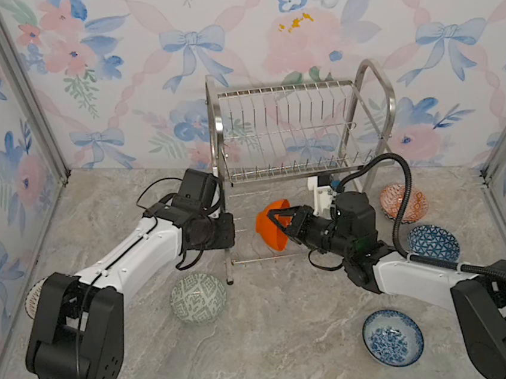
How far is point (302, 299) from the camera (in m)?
0.99
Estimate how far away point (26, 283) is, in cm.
107.0
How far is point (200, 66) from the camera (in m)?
1.02
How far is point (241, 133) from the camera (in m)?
1.16
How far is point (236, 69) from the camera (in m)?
1.03
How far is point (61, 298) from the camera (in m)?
0.50
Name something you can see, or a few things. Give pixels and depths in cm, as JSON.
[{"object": "blue floral ceramic bowl", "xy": [391, 338], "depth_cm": 91.5}]
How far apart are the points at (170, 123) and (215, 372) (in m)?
0.62
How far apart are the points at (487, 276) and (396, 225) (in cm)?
16.6
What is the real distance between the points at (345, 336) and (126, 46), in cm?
78.3
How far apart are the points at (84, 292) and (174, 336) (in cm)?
44.3
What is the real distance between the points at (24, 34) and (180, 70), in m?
0.33
